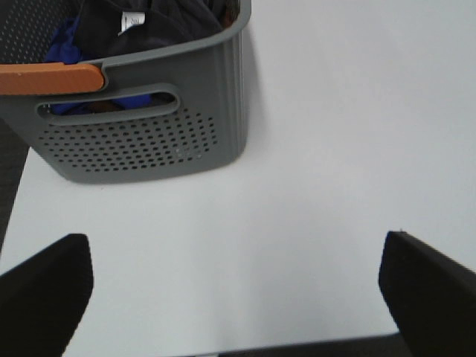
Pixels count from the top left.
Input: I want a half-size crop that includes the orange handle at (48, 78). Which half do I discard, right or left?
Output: right
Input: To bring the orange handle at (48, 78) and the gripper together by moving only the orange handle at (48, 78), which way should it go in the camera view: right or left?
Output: right
